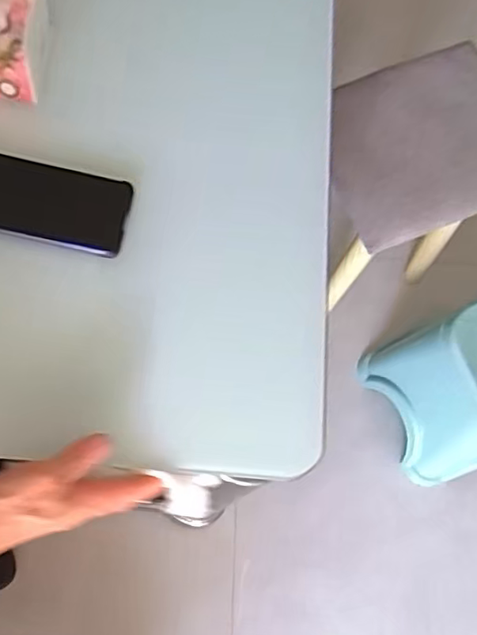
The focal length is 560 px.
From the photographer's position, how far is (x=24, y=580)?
88.6 cm

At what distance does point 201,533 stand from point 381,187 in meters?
0.649

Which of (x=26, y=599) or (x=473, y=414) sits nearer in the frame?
(x=26, y=599)

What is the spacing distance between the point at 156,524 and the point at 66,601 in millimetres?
220

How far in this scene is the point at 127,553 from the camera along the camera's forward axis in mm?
960

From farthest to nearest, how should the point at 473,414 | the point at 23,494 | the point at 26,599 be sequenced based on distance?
the point at 473,414, the point at 26,599, the point at 23,494

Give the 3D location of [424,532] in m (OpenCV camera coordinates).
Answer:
(0.347, 0.419, 1.065)

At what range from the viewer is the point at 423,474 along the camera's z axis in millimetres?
1115

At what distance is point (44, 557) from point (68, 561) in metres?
0.045

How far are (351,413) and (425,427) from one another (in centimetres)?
14.0

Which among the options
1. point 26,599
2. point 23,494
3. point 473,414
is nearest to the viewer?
point 23,494

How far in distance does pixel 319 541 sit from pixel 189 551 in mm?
252

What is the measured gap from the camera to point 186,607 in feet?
3.070

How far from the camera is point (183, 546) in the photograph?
99.1cm

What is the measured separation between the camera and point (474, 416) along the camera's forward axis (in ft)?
3.295

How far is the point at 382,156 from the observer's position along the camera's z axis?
0.997 m

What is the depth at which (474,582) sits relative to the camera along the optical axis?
102.1 centimetres

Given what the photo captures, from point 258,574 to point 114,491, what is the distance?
690mm

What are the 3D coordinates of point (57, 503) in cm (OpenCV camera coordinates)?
(-13.3, 13.7, 37.7)

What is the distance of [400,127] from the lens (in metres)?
1.013

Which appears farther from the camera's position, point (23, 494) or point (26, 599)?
point (26, 599)

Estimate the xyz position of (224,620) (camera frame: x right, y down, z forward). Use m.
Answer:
(-0.021, 0.563, 0.941)
